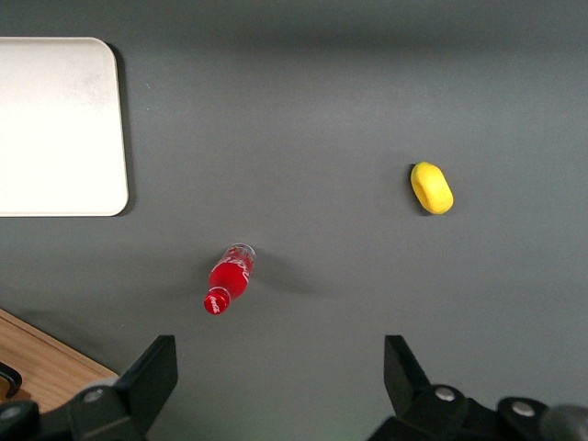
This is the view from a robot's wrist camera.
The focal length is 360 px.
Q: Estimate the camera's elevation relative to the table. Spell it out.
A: Fifty-eight centimetres
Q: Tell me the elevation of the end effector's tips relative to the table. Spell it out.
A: Forty-four centimetres
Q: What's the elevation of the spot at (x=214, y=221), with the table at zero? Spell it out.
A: Zero centimetres
